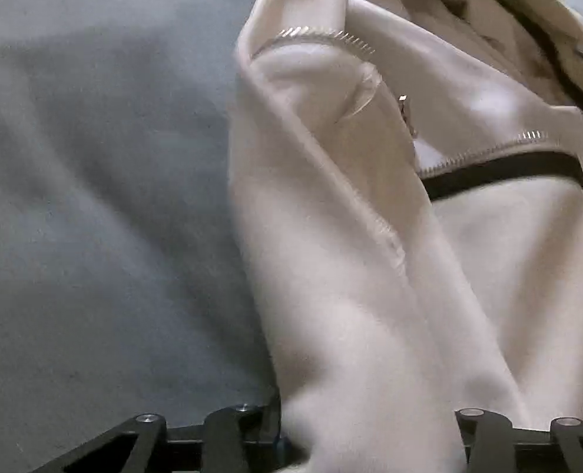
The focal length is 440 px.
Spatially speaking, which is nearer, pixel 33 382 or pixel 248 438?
pixel 248 438

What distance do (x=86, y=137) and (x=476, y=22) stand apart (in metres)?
0.260

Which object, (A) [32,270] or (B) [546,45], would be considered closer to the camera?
(A) [32,270]

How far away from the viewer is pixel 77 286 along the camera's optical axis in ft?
0.461

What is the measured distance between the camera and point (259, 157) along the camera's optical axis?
0.417 ft

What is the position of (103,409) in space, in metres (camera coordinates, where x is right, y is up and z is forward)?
(-0.061, -0.052, 0.124)

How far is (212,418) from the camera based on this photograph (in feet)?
0.324

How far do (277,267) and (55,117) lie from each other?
0.130 meters

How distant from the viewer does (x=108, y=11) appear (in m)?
0.213

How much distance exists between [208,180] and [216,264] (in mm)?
37

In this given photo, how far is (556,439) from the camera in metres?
0.076

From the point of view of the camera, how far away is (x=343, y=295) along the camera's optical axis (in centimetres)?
11.0

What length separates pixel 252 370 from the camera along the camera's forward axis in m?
0.144

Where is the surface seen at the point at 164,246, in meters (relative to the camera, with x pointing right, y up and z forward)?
(-0.047, -0.003, 0.158)

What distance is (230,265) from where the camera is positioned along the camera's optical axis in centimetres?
16.1

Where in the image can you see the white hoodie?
(387,269)

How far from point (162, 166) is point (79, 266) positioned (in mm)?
53

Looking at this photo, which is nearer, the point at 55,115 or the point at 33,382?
the point at 33,382
